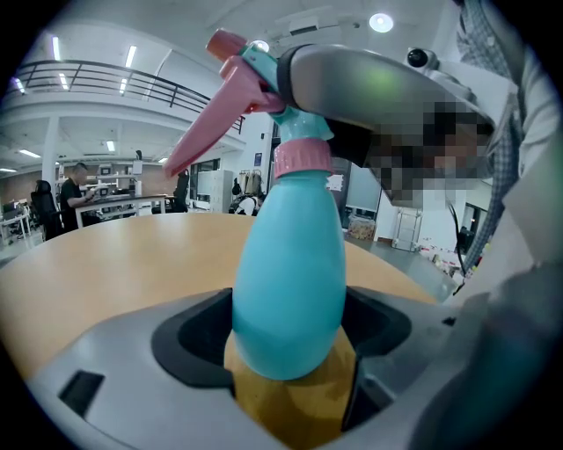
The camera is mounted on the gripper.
Camera distance of the point at x=396, y=275? Use inches. Reply in plain English. Looks like 8.6 inches.
What's the camera's distance to the point at x=349, y=247? Use inches. Reply in plain English. I'd estimate 14.4 inches.
Could you estimate how far the point at x=378, y=262 is from the camera? Use inches. Reply in plain English. About 11.0 inches from the camera.
Which is farther away in this picture, the point at x=373, y=267 or the point at x=378, y=284? Reply in plain English. The point at x=373, y=267, by depth.
At what distance from the camera does the point at x=186, y=293 appear? Use inches. Reply in plain English. About 5.1 inches from the camera.
